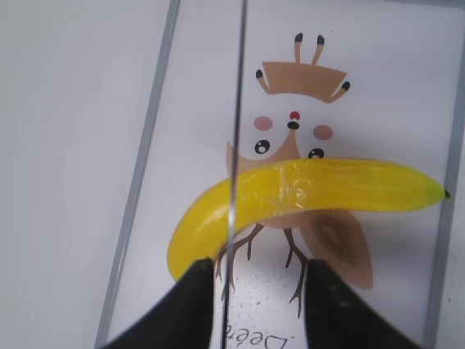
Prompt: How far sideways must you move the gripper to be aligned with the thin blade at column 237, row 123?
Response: left: 1.3 cm

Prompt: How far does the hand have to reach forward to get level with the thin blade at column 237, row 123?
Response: 18.6 cm

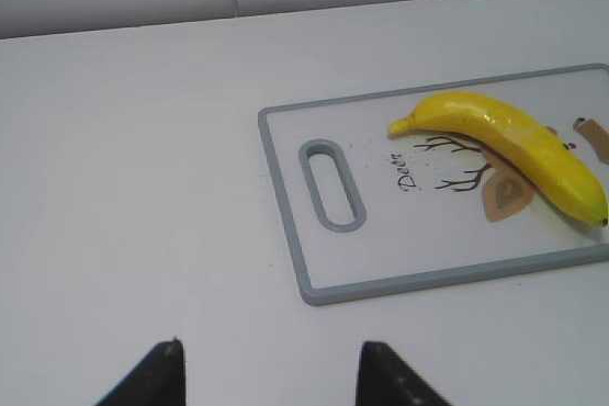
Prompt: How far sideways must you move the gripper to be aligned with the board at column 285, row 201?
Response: right: 1.7 cm

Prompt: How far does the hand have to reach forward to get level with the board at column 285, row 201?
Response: 33.8 cm

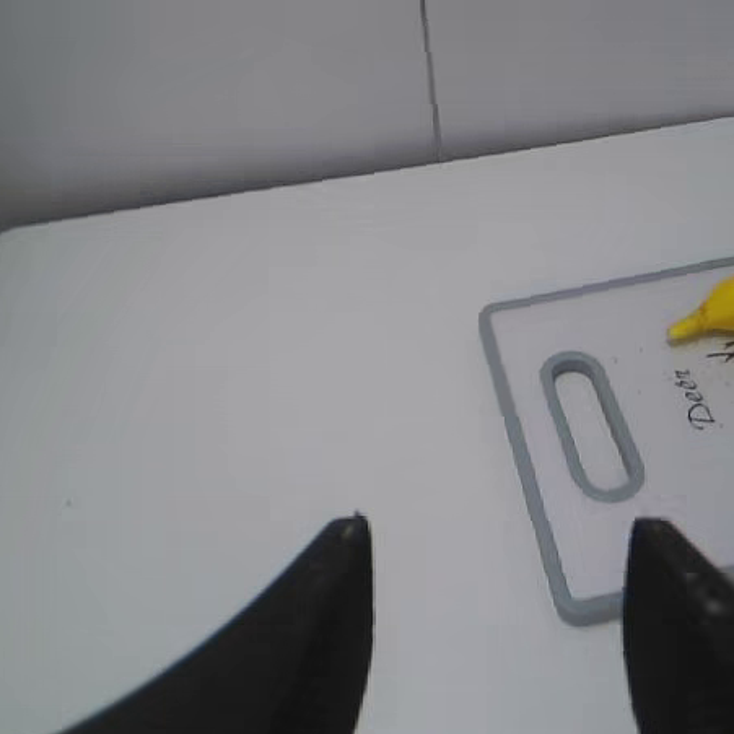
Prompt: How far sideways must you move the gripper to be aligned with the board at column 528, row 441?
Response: right: 2.3 cm

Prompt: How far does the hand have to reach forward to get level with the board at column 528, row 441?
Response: 32.3 cm

